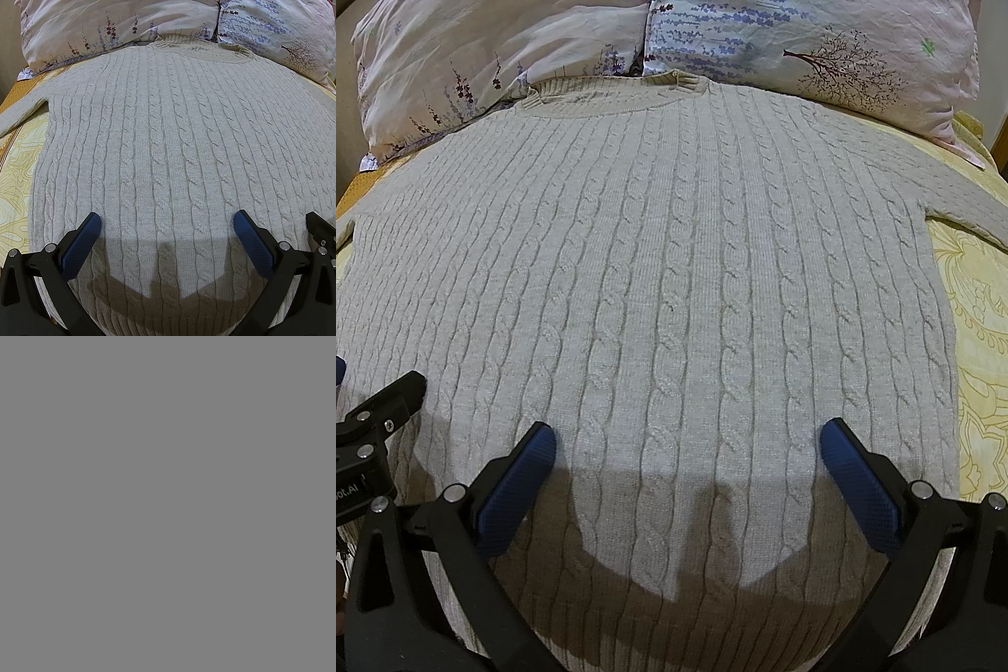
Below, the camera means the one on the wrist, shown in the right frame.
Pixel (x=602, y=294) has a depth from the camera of 15 cm.
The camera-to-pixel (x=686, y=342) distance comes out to 13 cm.
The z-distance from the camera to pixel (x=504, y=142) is 23 cm.
